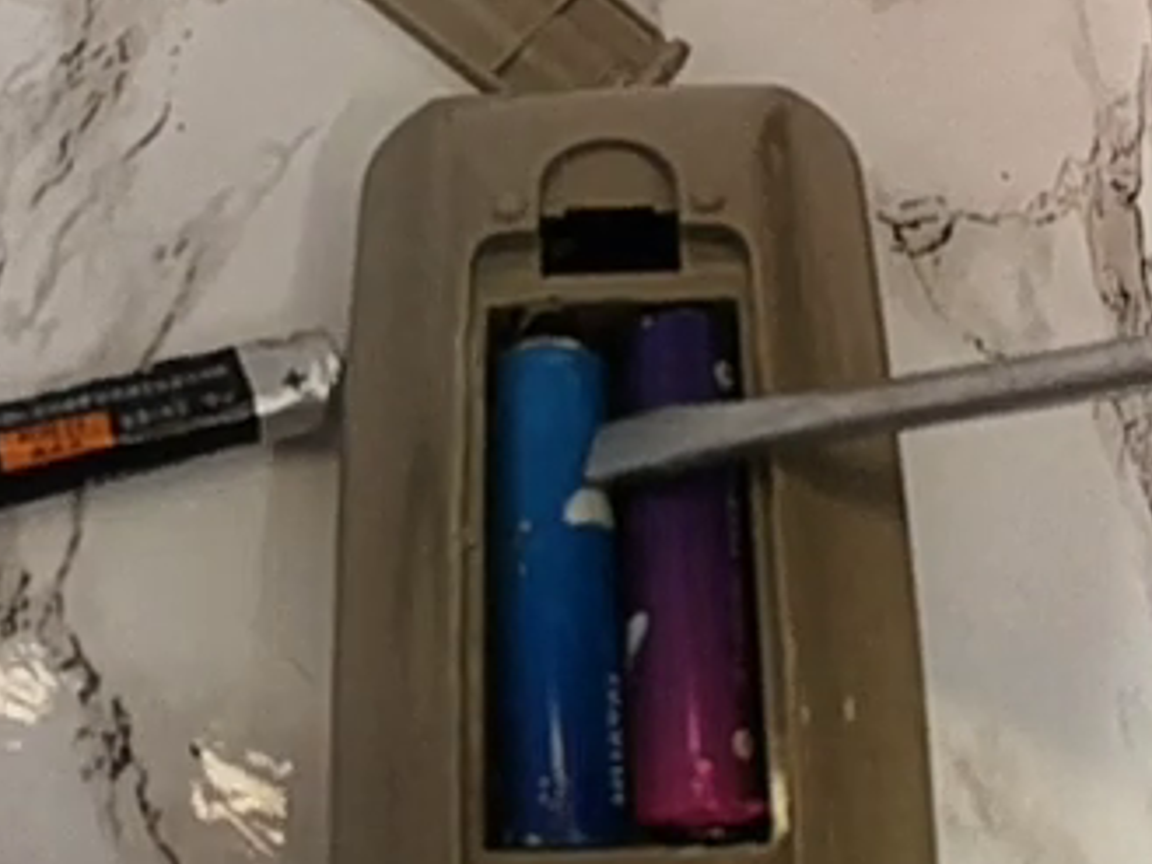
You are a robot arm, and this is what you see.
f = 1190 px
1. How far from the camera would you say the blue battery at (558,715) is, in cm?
8.8
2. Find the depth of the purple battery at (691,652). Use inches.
3.5
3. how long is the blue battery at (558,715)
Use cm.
4.1
